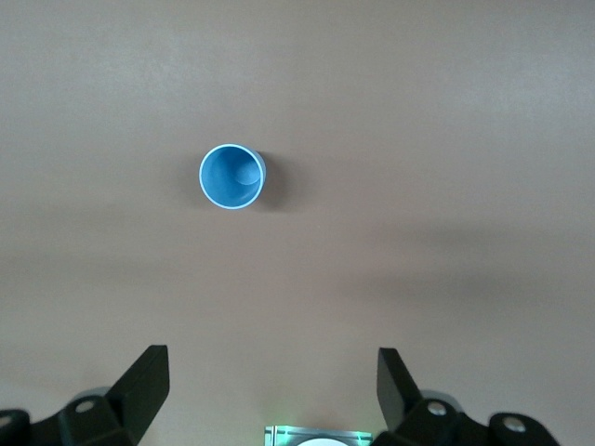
To center on the cup at (232, 172), the arm must translate left.
The approach-axis offset between the TCP and the cup at (232, 172) is 0.384 meters.
Viewed through the wrist-mounted camera, the cup at (232, 172) is displaced vertically from the gripper's boresight by 0.093 meters up.
